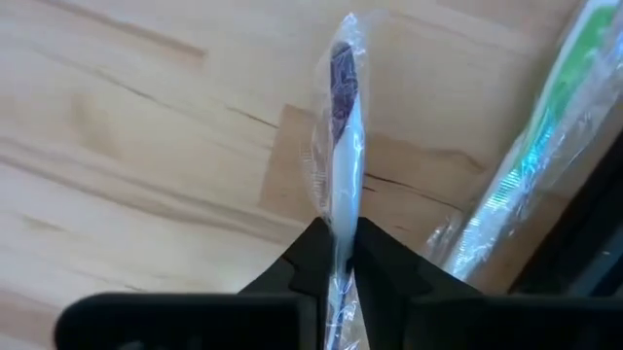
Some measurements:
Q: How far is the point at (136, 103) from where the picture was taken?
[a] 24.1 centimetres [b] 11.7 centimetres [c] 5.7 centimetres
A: b
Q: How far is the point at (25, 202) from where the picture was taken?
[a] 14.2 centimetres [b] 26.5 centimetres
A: a
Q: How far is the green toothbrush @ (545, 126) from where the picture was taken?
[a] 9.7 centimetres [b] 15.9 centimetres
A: a
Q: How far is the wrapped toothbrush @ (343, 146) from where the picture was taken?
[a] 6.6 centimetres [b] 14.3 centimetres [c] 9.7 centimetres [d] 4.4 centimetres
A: c
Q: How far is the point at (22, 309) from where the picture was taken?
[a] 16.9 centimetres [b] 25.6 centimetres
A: a
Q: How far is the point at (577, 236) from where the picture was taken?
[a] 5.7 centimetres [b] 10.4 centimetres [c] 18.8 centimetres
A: b
